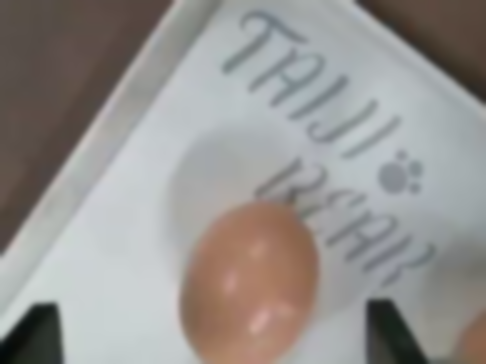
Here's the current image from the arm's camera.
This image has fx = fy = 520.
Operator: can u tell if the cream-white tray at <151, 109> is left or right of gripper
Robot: My answer: left.
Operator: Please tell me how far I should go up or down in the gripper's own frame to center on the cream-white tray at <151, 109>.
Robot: Approximately 5.6 cm up.
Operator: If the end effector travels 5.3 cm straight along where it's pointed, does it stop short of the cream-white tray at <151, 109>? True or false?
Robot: false
